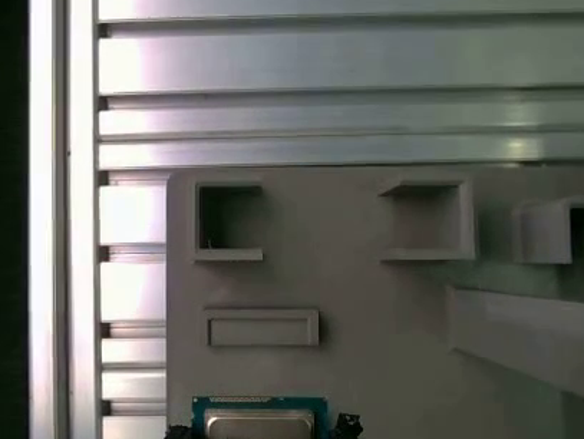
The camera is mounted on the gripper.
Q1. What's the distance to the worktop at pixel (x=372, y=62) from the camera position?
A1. approximately 311 mm

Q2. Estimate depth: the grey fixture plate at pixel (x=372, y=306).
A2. approximately 294 mm

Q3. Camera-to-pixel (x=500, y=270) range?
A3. approximately 302 mm

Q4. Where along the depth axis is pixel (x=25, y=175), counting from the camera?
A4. approximately 1109 mm

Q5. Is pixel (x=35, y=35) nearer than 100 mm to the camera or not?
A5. no

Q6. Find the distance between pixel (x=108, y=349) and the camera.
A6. approximately 288 mm

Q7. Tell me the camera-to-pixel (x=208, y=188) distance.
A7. approximately 260 mm

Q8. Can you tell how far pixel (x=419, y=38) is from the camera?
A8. approximately 314 mm

